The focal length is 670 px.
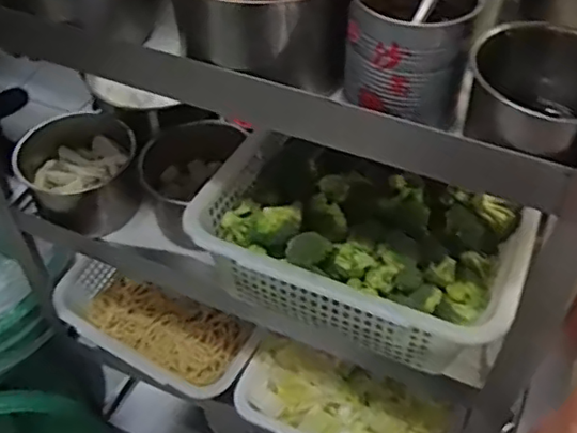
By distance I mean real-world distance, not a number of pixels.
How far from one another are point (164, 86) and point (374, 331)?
320mm

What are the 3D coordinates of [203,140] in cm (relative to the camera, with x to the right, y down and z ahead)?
(-11.7, -10.5, 91.6)

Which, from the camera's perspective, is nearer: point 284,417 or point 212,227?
point 212,227

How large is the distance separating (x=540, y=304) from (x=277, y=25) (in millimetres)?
332

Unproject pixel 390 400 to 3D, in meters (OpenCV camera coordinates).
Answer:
(0.144, 0.258, 0.949)

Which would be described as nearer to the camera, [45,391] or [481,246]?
[481,246]

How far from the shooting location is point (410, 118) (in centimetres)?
51.8

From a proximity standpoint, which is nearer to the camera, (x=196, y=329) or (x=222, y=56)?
(x=222, y=56)

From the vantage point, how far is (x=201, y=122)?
914 mm

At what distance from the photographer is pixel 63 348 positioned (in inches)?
46.76

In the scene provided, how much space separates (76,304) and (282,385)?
0.374m

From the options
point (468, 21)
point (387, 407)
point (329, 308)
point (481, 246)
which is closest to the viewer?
point (468, 21)

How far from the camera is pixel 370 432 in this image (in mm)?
932

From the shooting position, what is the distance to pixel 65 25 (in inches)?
23.31

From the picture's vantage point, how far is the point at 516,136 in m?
0.487

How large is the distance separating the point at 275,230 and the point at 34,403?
695mm

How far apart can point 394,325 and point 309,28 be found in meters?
0.293

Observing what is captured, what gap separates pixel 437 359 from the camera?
2.211 ft

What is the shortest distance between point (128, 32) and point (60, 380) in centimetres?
80.4

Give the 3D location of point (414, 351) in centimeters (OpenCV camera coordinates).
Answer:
(12.6, 13.4, 67.2)

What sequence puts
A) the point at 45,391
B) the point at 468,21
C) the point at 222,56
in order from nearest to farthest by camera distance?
1. the point at 468,21
2. the point at 222,56
3. the point at 45,391

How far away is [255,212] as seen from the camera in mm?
752

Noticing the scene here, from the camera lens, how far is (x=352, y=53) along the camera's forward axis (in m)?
0.513
